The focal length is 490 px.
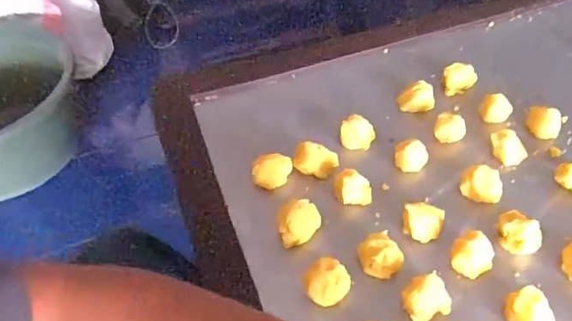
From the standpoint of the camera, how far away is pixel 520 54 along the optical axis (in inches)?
21.44

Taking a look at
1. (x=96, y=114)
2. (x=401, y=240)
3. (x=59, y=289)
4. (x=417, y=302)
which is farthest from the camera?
(x=96, y=114)

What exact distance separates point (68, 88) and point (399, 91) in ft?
3.802

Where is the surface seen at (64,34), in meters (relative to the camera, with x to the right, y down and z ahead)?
(-0.646, -0.377, 1.556)

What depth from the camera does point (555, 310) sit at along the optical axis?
0.356 metres

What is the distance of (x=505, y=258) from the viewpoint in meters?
0.392

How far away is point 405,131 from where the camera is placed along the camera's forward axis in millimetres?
490

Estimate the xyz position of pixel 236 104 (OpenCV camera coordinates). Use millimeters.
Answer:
(-48, -58, 519)

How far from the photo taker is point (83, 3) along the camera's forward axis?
5.118 ft

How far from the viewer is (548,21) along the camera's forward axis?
56.9 cm

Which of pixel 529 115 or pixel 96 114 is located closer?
pixel 529 115

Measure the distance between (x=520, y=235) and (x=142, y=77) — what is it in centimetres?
146.5

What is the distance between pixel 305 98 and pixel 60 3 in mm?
1280

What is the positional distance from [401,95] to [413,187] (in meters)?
0.115

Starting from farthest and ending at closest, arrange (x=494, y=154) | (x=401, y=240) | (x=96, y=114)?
(x=96, y=114) > (x=494, y=154) > (x=401, y=240)

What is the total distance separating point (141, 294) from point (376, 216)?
0.197 meters

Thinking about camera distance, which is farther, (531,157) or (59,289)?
(531,157)

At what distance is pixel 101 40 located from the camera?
5.138 feet

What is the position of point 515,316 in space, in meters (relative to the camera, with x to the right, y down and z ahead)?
(0.166, 0.112, 0.343)

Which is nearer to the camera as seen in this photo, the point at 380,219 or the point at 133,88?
the point at 380,219

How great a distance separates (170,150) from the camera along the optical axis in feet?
5.253

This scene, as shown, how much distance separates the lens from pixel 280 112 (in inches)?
19.27

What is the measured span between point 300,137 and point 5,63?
1.241 meters
